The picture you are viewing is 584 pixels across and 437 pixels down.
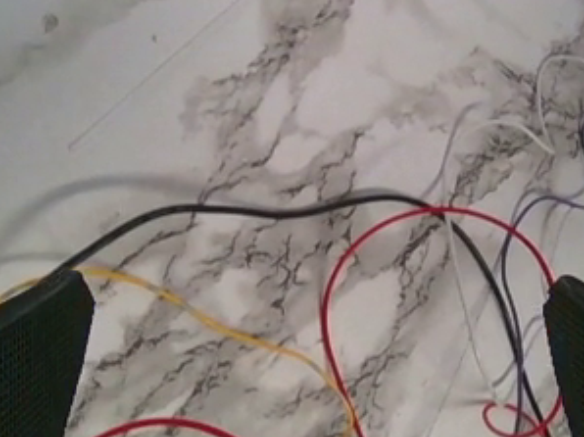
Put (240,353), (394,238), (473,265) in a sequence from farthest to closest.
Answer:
(473,265), (394,238), (240,353)

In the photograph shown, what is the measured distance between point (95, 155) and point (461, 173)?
16.9 cm

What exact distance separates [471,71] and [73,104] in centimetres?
19.5

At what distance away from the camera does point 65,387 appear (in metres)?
0.141

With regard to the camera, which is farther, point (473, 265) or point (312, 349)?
point (473, 265)

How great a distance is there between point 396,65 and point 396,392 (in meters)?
0.131

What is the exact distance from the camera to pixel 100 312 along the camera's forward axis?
0.217 metres

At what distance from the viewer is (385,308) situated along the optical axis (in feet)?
0.945

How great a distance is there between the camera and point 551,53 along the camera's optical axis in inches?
15.62

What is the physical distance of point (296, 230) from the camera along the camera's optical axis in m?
0.267

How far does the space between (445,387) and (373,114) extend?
0.111 m

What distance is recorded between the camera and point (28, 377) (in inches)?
4.84

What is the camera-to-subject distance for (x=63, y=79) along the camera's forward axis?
221 mm

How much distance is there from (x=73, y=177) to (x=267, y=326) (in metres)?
0.079

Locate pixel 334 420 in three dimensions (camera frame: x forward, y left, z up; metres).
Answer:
(0.265, -0.015, -0.069)

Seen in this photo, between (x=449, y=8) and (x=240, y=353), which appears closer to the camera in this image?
(x=240, y=353)

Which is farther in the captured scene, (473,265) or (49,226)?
(473,265)

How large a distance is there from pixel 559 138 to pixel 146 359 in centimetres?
25.6

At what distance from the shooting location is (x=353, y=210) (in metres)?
0.286

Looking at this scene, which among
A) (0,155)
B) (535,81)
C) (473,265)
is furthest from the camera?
(535,81)

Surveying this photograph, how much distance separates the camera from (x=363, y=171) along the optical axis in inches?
11.53

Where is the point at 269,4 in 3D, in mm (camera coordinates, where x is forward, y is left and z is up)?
(275, 8, 77)

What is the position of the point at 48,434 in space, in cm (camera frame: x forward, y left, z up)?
(13.2, 4.1, -3.6)
